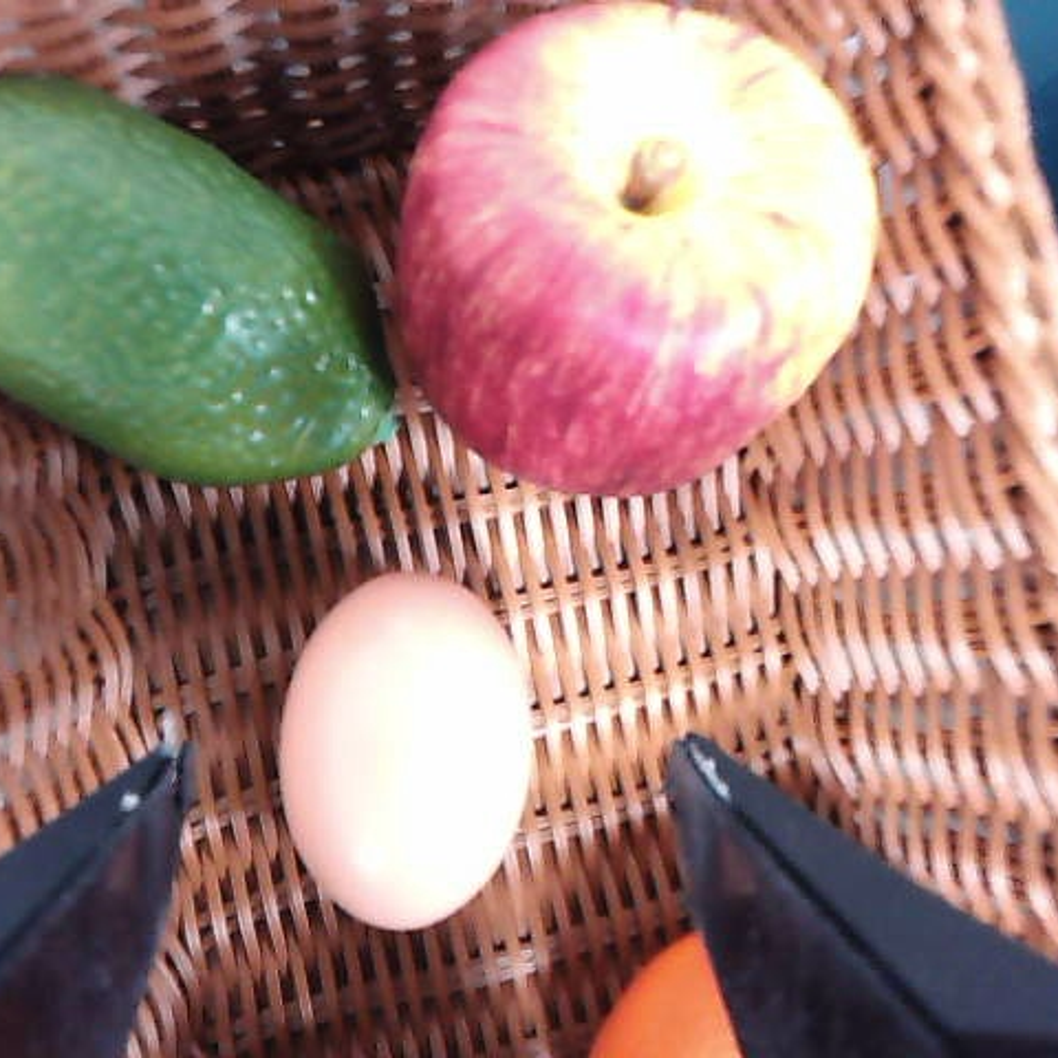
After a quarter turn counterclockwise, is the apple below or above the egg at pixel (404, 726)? Above.
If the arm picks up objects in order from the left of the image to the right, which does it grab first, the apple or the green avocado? The green avocado.
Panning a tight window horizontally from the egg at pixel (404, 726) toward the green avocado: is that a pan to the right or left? Left.
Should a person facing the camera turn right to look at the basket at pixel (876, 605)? No.
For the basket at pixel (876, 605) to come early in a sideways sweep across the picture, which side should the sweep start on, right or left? Right.
